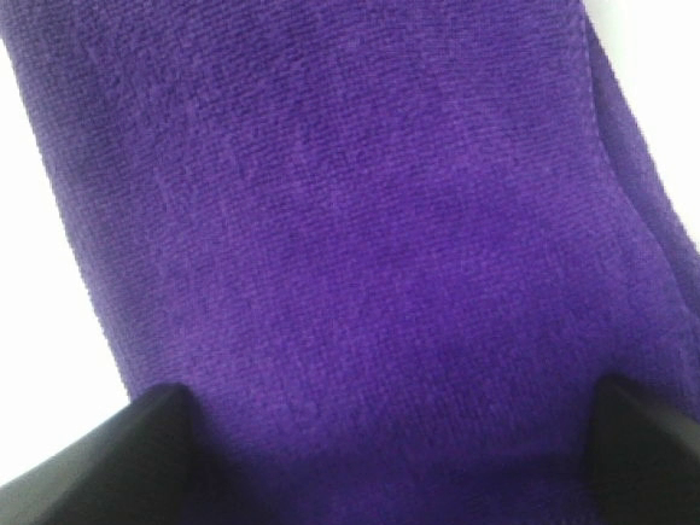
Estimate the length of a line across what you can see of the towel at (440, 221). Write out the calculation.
Actual size ≈ 11.1 cm
Edge pixels: (108, 337), (647, 150)
Size in pixels = √((647 - 108)² + (337 - 150)²) = 571 px
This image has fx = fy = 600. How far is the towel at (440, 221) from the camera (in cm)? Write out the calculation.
Depth = focal length × actual size / size in pixels = 600 × 11.1 / 571 = 11.7 cm
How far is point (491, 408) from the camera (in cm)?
10.8
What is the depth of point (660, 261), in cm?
11.4
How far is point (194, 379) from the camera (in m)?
0.111
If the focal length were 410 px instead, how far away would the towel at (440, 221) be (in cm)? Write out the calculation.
Depth = focal length × actual size / size in pixels = 410 × 11.1 / 571 = 8.0 cm
